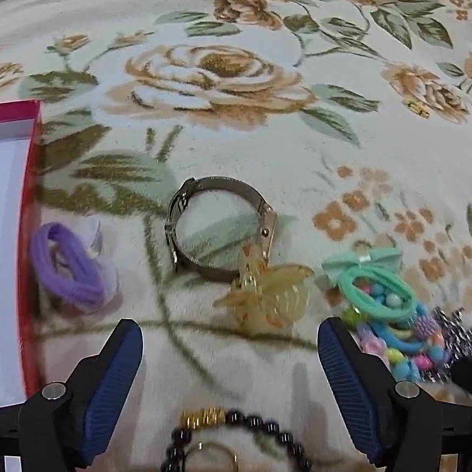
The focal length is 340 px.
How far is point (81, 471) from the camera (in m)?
0.102
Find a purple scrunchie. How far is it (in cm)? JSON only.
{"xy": [87, 291], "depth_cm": 12.8}
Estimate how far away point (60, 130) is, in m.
0.193
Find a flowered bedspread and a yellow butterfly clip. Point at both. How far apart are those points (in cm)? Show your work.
Flowered bedspread: pixel (304, 33), depth ≈ 32.8 cm
Yellow butterfly clip: pixel (268, 296), depth ≈ 13.3 cm
Gap across the image ≈ 26.8 cm
Depth gap = 32.8 - 13.3 = 19.5 cm
Straight-line distance = √(gap across the image² + depth gap²) = √(26.8² + 19.5²) = 33.1 cm
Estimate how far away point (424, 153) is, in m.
0.254
